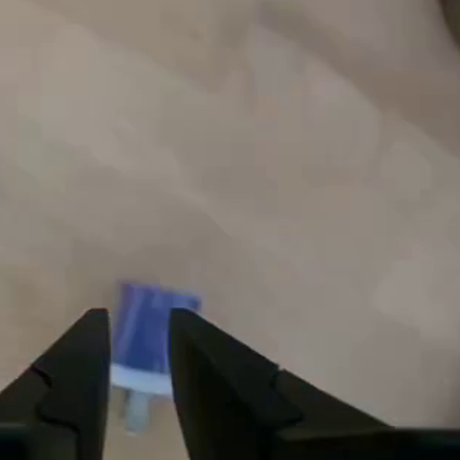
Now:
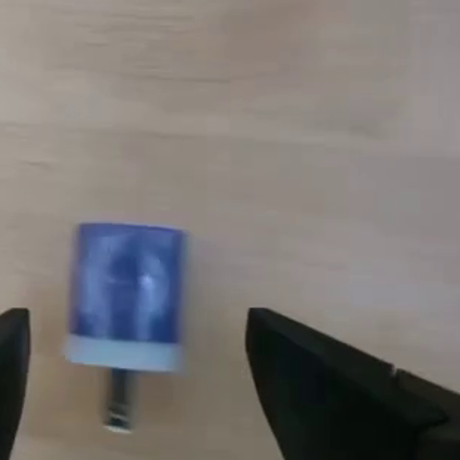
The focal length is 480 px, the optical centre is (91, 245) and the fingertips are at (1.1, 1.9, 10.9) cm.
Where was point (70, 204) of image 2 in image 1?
[121, 248]
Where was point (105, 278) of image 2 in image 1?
[138, 323]
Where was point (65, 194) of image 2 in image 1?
[122, 237]
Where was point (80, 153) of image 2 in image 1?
[144, 210]
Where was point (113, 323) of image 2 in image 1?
[136, 355]
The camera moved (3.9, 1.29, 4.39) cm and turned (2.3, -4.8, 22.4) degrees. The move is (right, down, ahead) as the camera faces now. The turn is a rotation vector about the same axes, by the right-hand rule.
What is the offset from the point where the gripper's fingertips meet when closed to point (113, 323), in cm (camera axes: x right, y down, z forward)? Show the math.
Same point in image 1: (136, 355)
Lens distortion: small
Corrected for the turn = (136, 355) rotated by (-2.3, 4.8, -22.4) degrees = (220, 343)
Disparity in x = 220 - 113 = 107 px
Pixels from centre = 220 - 91 = 129 px
Depth = (focal length × move right - pixels from centre × move ahead) / disparity = (480 × 3.9 - 129 × 4.39) / 107 = (1872 - 566.31) / 107 = 1305.69 / 107 = 12.2 cm
Right of the camera = (x - centre x) × depth / focal length = (113 - 91) × 12.2 / 480 = 0.6 cm
Down from the camera = (y - centre y) × depth / focal length = (323 - 245) × 12.2 / 480 = 2.0 cm
Offset = (right, down, depth) - fingertips = (0.6, 2.0, 12.2) - (1.1, 1.9, 10.9) = (-0.5, 0.1, 1.3) cm
Would closing now pinch that exact spot? maybe
